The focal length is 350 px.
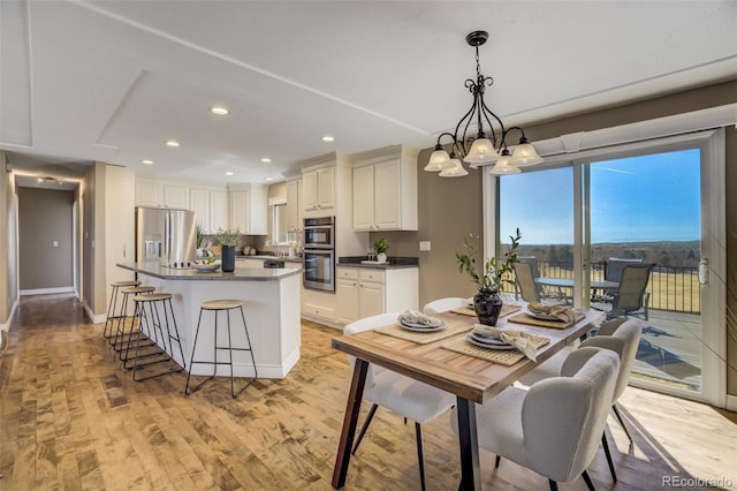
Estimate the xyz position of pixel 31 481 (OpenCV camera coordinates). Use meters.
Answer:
(-1.73, 1.21, 1.78)

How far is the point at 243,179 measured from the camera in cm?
651

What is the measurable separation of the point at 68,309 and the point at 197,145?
4.39 m

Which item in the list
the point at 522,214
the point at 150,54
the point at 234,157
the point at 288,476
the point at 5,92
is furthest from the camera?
the point at 234,157

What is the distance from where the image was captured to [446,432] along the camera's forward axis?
225 centimetres

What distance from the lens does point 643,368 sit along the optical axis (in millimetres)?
3035

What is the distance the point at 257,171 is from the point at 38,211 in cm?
573

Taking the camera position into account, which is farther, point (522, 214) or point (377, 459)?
point (522, 214)

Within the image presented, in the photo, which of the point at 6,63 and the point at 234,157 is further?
the point at 234,157

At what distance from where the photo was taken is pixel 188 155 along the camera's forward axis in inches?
185

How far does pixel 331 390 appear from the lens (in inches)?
113

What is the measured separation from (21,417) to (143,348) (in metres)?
1.56

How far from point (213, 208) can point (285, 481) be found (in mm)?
5846

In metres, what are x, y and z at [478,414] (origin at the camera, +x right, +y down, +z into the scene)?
(0.49, 0.75, 1.54)

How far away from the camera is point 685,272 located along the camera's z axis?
284 cm

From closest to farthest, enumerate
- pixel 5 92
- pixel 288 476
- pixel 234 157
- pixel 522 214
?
pixel 288 476 < pixel 5 92 < pixel 522 214 < pixel 234 157

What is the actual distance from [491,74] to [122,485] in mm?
3319

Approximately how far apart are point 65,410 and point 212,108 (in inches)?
103

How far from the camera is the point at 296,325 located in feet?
11.5

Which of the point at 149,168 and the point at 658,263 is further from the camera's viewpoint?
the point at 149,168

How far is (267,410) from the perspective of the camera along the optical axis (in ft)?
8.25

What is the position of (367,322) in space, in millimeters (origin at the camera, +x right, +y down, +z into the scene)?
(-3, 448, 2020)

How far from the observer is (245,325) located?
3.10 metres
